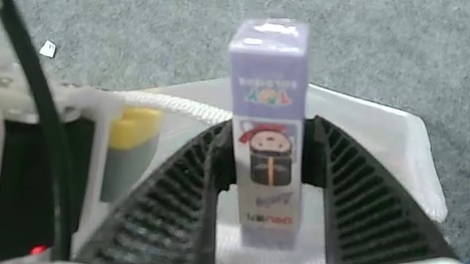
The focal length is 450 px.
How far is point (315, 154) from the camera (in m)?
0.126
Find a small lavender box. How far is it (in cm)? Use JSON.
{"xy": [269, 48], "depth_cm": 10.7}
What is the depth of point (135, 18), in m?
0.372
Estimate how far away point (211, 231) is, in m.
0.099
